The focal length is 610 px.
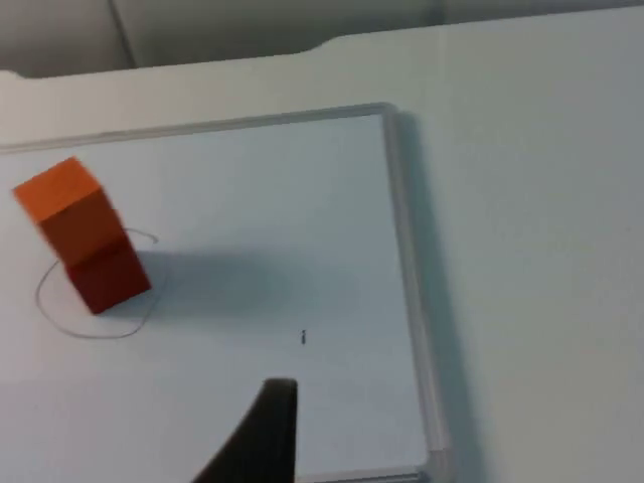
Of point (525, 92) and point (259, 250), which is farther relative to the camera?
point (525, 92)

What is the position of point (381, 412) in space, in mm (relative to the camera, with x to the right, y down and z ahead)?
(40, 102, 408)

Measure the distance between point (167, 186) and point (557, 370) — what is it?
37.5 cm

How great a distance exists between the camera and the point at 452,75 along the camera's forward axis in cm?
66.0

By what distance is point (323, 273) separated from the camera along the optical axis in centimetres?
49.0

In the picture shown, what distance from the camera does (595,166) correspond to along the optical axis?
543 mm

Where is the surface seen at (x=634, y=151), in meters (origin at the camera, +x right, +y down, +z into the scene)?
(0.278, -0.096, 0.550)

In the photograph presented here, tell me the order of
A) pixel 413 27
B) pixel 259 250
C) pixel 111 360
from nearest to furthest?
pixel 111 360 → pixel 259 250 → pixel 413 27

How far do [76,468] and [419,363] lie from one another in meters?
0.239

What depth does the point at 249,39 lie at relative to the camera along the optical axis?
0.785 meters

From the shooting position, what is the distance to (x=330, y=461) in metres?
0.390

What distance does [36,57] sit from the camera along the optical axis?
82.1 centimetres

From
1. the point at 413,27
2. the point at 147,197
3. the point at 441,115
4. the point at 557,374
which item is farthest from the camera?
the point at 413,27

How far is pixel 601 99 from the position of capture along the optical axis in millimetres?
605

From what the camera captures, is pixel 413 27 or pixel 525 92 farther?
pixel 413 27

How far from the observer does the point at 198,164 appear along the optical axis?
0.598 m

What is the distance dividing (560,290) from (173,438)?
298mm

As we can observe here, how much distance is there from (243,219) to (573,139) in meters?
0.312

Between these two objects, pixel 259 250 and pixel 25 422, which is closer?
pixel 25 422

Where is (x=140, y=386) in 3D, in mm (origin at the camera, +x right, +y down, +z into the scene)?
(-129, 91, 440)

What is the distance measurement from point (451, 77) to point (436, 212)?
0.205 metres

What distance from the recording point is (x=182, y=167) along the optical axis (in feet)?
1.963

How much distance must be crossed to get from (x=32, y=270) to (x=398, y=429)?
0.339 m
